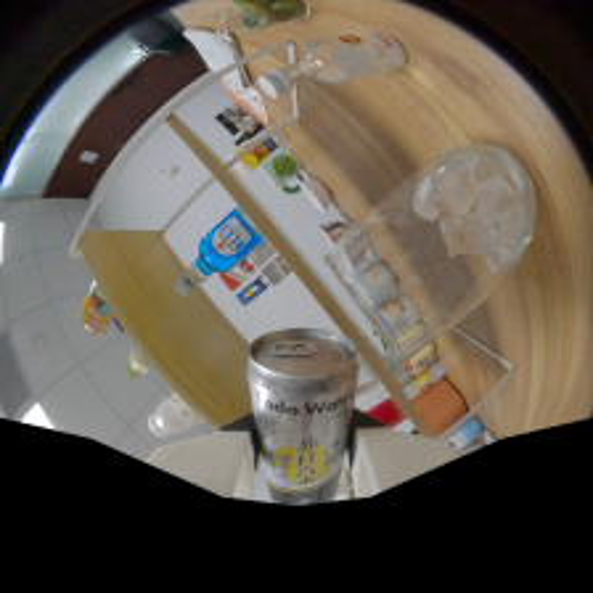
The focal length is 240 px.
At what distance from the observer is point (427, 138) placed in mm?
130

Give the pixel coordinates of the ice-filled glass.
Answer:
(451, 252)

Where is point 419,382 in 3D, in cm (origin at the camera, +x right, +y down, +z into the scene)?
(41.0, 28.2, 65.7)

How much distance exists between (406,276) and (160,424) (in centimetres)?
33.1

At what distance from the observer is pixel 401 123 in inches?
5.53

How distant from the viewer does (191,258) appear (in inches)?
78.88

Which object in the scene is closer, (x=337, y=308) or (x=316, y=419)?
(x=316, y=419)

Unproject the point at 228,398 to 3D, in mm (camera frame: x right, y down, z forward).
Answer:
(-81, 120, 250)

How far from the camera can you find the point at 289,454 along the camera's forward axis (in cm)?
9.3

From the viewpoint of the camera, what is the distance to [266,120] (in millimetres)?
456

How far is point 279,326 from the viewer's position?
83.73 inches

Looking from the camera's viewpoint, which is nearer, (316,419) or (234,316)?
(316,419)

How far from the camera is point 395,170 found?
21.6 cm

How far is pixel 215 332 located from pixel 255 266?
1728 millimetres

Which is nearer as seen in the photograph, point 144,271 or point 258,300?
point 144,271

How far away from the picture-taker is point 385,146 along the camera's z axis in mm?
195

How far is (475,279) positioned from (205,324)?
31.8 centimetres

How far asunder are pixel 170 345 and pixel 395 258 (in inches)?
9.44
